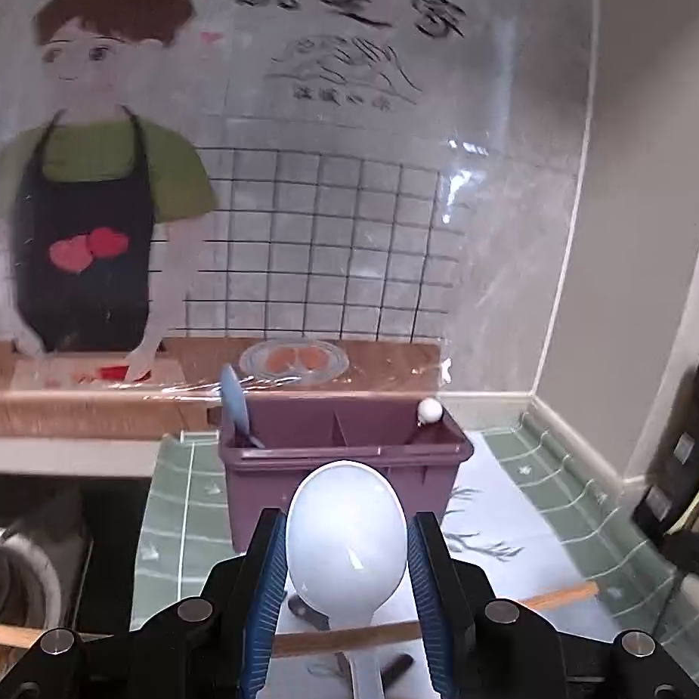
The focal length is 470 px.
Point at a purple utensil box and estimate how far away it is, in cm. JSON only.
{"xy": [304, 431], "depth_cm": 40.6}
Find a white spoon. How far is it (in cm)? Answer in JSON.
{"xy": [345, 527], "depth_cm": 13.2}
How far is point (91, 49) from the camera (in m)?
0.299
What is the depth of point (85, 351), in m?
0.443
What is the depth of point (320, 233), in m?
0.442
